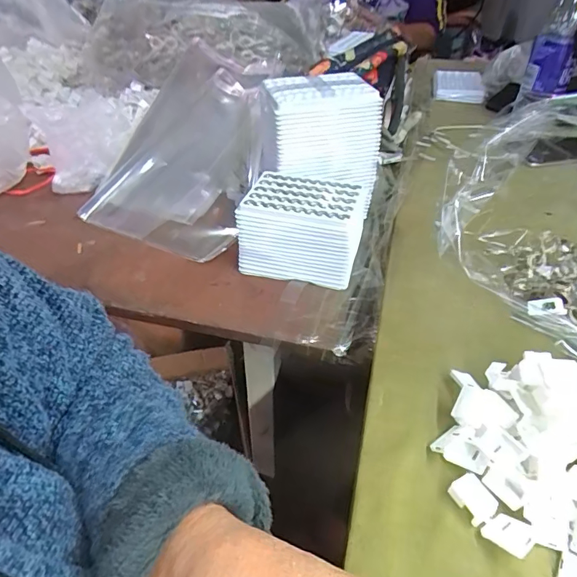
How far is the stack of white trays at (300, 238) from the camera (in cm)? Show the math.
Endpoints: (235, 217), (361, 238)
Physical size: about 14.4 cm
Size in the image = sqrt((361 - 235)^2 + (238 - 217)^2) = 128 px
Focal length: about 450 px
Distance = focal length * physical size / size in the image = 450 * 14.4 / 128 = 50.6 cm
